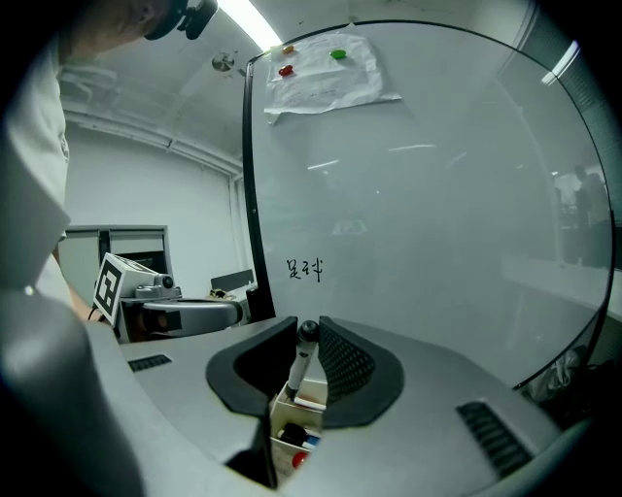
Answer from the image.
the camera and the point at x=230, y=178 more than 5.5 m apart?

No.

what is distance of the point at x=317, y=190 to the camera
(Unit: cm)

17.5 cm.

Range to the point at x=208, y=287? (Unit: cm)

184.8 cm.

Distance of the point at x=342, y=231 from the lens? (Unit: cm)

16.8 cm.

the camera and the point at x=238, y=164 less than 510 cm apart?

Yes.

